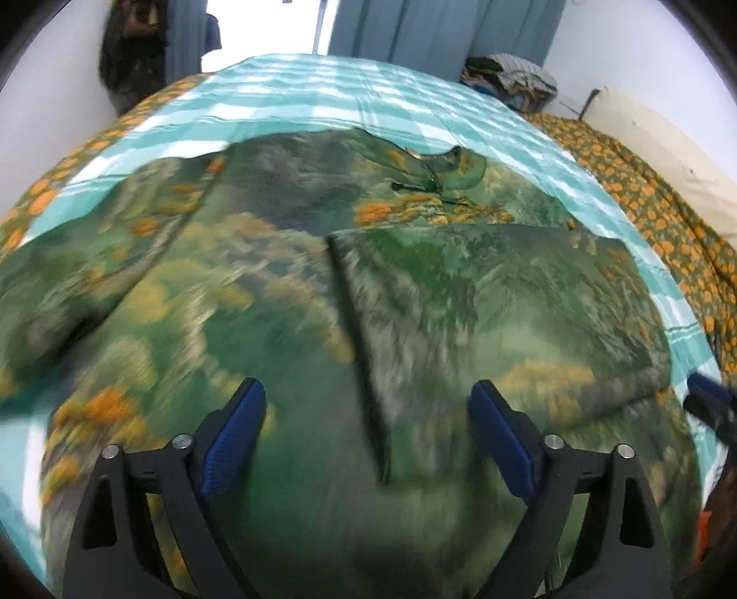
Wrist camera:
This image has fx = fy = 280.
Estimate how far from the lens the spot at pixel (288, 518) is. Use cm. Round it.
Approximately 8 cm

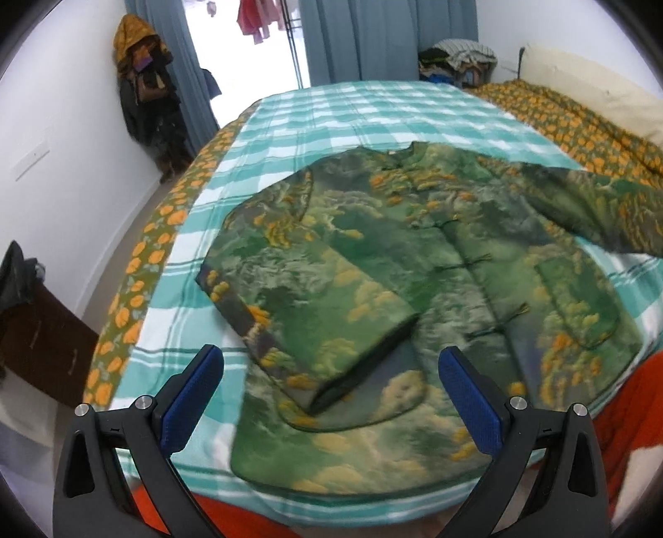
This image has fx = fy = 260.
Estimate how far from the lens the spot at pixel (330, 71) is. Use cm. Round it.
Approximately 183 cm

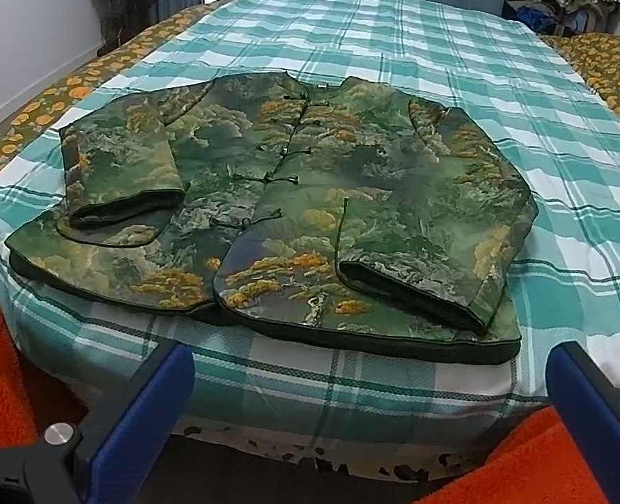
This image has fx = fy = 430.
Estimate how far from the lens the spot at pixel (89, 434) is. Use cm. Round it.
Approximately 8 cm

